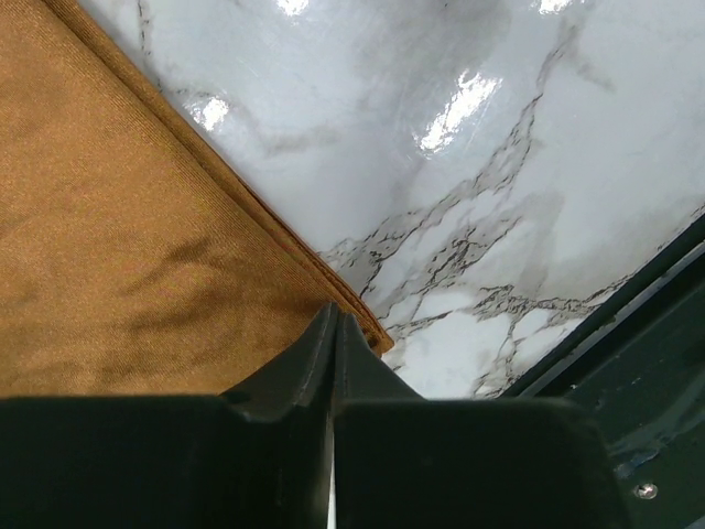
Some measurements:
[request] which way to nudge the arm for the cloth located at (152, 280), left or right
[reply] left
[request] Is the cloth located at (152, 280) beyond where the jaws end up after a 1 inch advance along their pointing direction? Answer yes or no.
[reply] No
